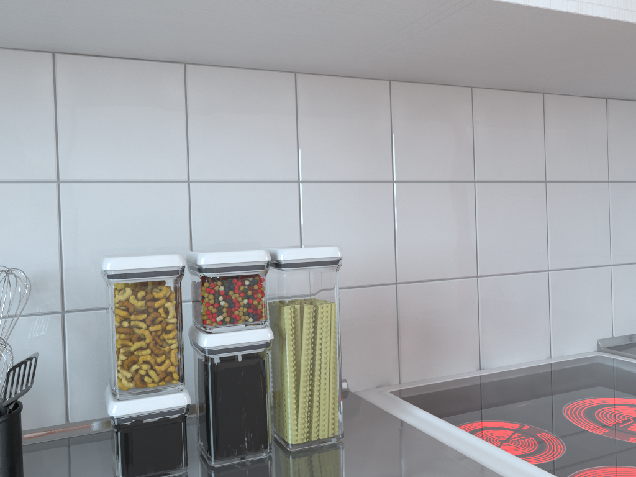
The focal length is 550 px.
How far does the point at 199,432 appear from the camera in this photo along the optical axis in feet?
2.34

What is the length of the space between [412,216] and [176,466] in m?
0.60

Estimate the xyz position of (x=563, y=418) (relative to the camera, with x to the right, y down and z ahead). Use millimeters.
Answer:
(376, 268, 792)

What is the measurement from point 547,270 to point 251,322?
0.75 metres

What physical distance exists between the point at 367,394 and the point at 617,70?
73 centimetres

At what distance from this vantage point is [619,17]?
0.74m

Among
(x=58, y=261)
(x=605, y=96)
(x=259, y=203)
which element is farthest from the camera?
(x=605, y=96)

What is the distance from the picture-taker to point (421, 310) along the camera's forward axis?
1.03m

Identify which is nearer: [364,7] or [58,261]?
[364,7]

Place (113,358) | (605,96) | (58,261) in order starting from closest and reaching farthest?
(113,358)
(58,261)
(605,96)

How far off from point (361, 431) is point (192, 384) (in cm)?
27

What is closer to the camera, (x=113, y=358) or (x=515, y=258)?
(x=113, y=358)

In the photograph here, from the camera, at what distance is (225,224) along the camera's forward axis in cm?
88

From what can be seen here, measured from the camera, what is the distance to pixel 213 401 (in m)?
0.66

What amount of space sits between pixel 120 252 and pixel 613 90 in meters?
1.04

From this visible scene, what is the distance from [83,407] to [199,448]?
0.21m

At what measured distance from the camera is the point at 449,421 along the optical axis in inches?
31.3

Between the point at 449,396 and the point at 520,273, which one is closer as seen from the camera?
the point at 449,396

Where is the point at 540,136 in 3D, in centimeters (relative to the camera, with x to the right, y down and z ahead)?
(50, -20, 114)

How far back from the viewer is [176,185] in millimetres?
851

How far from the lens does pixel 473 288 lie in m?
1.08

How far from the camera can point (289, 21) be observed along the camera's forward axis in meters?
0.70

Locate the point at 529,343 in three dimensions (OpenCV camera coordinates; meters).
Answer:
(0.47, 0.23, 1.13)
